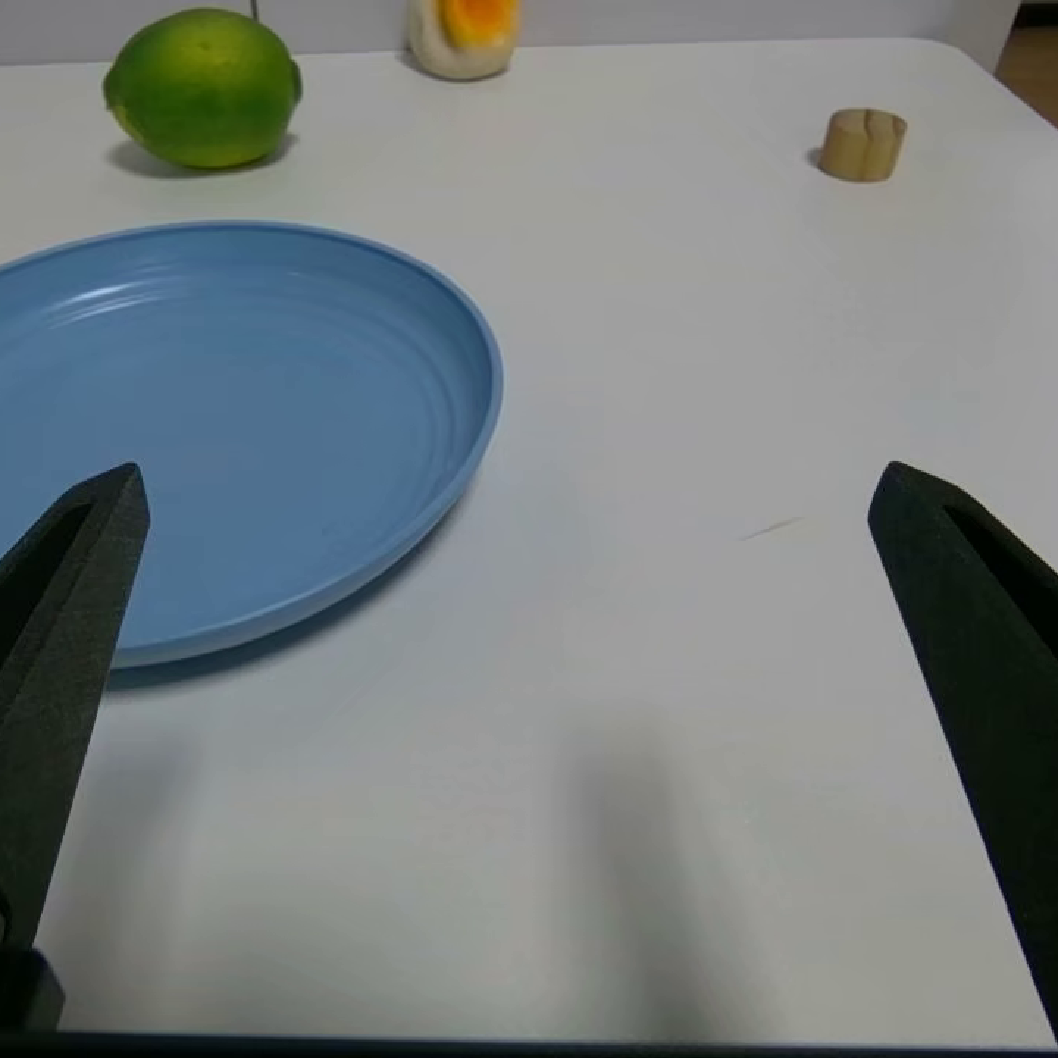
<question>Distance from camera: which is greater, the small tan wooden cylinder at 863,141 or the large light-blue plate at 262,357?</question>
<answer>The small tan wooden cylinder, by depth.</answer>
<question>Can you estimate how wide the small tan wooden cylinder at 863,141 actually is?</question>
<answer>Somewhere near 3.1 centimeters.</answer>
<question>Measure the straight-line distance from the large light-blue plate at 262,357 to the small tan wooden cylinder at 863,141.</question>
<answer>The distance is about 28.1 centimeters.</answer>
